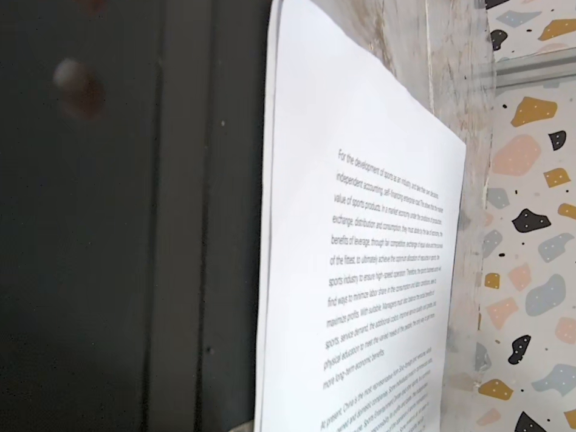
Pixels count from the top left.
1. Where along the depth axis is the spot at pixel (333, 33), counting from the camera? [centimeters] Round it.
14 cm
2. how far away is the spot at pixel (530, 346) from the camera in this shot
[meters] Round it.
0.59 m
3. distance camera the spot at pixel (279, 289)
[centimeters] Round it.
11 cm
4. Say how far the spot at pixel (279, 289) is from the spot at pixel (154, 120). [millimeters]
57 mm
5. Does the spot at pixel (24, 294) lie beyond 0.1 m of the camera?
no
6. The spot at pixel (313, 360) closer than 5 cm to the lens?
no
